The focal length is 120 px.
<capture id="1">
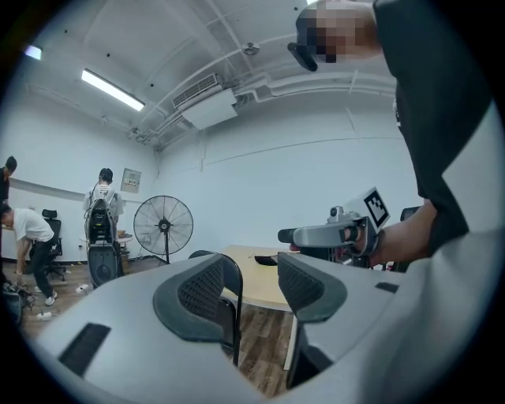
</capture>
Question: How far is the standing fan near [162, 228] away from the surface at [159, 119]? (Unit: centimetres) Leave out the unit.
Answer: 258

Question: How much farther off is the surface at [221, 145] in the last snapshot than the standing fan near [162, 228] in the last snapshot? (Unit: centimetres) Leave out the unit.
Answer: 85

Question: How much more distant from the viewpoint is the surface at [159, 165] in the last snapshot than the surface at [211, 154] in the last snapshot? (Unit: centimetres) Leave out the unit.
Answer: 75

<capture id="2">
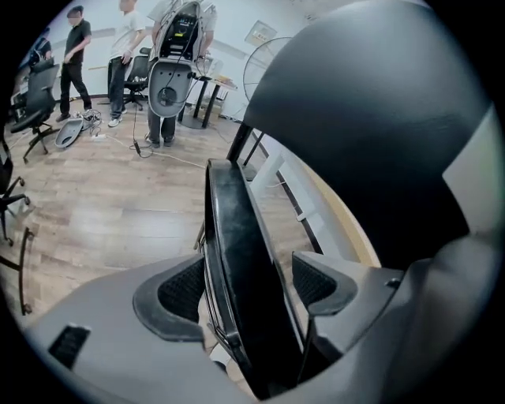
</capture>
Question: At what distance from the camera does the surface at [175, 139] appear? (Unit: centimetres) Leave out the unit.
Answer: 125

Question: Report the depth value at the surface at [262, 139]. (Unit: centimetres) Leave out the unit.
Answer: 226

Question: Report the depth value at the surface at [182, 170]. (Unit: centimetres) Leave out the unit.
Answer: 104

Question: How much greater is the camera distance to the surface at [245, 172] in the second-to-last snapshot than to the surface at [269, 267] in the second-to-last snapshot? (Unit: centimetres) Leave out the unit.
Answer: 94

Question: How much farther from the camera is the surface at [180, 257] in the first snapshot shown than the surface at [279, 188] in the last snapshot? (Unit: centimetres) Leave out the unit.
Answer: 54

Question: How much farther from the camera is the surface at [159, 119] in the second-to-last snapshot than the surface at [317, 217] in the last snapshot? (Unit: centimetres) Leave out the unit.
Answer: 83

